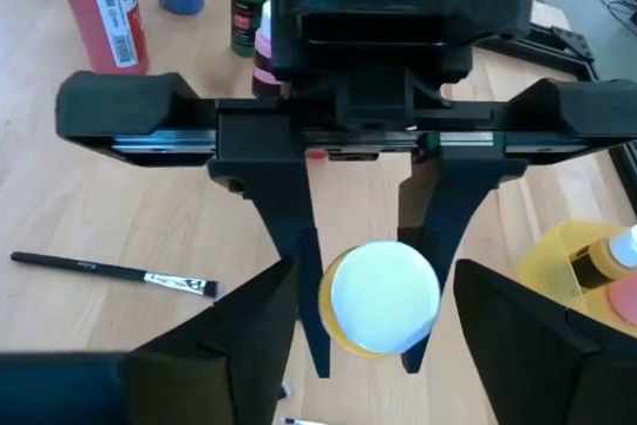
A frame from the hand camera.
[request] If the aim is to nudge the tall pink bottle at pixel (106, 18) so it ends up nearer the small yellow black-banded bottle at pixel (604, 260), should the gripper contact the tall pink bottle at pixel (106, 18) on its right or left side from the camera's perspective? Format: JSON
[reply] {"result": "left"}
[request] If the gripper and the tall pink bottle at pixel (106, 18) were listed in the camera's left-to-right order, would the tall pink bottle at pixel (106, 18) come last? Format: JSON
[reply] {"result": "no"}
[request] If the camera moved only as far as the white cap at pixel (385, 285) is away, would it still fall short of the tall pink bottle at pixel (106, 18)? Format: JSON
[reply] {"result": "yes"}
[request] If you crop this photo a little at a time from the top edge, which of the white cap at pixel (385, 285) or the tall pink bottle at pixel (106, 18) gets cut off first? Format: JSON
[reply] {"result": "the tall pink bottle"}
[request] Which direction, right or left, must x grow across the image so that the white cap at pixel (385, 285) gets a larger x than the small yellow black-banded bottle at pixel (604, 260)? Format: JSON
[reply] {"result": "left"}
[request] Is it false that the white cap at pixel (385, 285) is closer to the camera than the tall pink bottle at pixel (106, 18)? Format: JSON
[reply] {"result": "no"}
